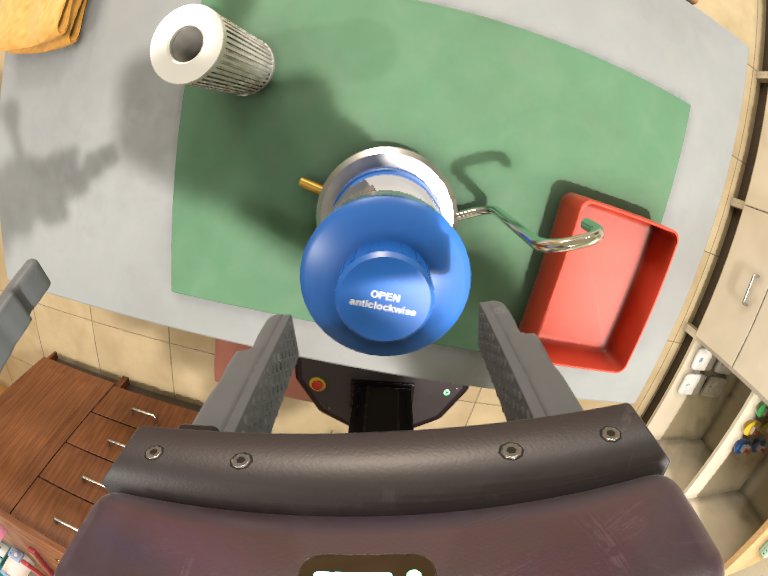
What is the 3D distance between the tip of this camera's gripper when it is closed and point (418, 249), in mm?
56

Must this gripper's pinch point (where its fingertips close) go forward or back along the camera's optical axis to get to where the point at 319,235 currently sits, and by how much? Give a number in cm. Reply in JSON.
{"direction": "forward", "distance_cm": 3.7}

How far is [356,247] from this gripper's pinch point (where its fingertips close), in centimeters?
5.6

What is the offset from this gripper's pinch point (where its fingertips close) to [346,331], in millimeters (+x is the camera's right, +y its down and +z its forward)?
(-22, 7, 57)

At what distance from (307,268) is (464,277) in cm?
8.2

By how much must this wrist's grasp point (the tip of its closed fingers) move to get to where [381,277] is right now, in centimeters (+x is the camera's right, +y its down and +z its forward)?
(-0.2, -2.2, 2.2)

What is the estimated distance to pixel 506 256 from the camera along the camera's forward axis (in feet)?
1.285

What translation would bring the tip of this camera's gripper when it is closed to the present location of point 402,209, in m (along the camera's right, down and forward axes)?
(0.008, -0.056, 0.031)

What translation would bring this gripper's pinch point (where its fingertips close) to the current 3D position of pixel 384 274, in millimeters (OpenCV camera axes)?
(-1, -23, 21)

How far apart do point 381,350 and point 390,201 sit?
0.084 metres

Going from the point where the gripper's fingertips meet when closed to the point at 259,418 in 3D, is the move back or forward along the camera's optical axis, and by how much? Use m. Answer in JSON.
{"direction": "back", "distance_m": 0.050}

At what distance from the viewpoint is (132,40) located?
12.21 inches

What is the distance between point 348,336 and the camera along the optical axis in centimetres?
22.1

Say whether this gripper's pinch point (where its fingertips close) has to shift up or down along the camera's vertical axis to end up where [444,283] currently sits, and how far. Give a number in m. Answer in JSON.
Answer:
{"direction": "up", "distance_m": 0.020}

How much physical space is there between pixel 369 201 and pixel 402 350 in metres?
0.086

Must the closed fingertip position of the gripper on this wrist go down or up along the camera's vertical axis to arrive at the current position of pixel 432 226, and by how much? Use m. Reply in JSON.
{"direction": "up", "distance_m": 0.048}

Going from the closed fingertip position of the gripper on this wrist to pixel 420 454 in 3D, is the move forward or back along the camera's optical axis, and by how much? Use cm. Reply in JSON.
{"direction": "back", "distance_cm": 9.5}

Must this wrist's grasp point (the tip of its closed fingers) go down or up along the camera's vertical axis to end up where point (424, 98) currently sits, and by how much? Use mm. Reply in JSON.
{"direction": "up", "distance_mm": 190}

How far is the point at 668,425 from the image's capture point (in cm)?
141.4

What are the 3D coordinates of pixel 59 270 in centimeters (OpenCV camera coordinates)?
(-43.6, -2.3, 41.1)
